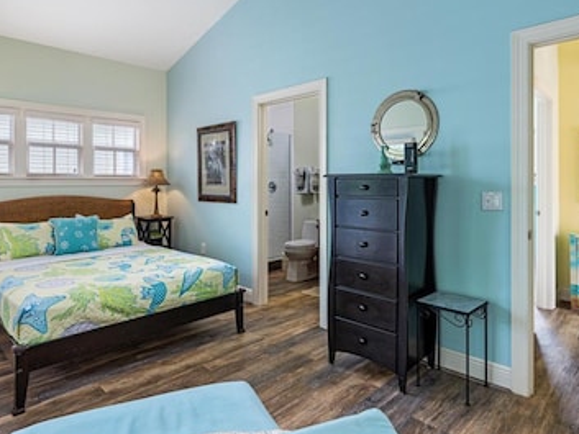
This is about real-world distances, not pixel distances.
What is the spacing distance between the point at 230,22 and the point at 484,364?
3.93 metres

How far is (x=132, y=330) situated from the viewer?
285 cm

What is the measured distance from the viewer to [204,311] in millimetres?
3289

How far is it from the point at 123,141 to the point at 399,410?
4333 mm

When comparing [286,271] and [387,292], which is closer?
[387,292]

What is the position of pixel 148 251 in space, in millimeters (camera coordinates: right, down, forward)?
(-1467, 340, 4144)

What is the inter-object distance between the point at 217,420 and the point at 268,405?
3.55ft

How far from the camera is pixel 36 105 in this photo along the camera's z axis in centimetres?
425

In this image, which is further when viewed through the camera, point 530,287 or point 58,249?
point 58,249

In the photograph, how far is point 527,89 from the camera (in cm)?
242

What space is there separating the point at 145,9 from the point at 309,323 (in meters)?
3.49

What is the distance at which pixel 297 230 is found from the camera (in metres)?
6.20

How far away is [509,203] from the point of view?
8.26 feet

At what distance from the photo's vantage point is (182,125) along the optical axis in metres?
5.08

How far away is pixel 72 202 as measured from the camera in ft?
14.8

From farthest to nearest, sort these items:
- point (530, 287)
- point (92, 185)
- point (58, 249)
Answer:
point (92, 185), point (58, 249), point (530, 287)

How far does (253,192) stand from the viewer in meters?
4.17

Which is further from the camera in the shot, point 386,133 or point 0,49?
point 0,49

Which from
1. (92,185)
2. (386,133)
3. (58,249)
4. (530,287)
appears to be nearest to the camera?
(530,287)

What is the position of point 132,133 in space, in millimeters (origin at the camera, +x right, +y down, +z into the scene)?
(-2055, -1101, 5076)

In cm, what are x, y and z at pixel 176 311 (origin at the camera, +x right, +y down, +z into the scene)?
(-87, 71, 311)

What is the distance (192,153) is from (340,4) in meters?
2.57

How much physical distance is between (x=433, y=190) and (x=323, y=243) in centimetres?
111
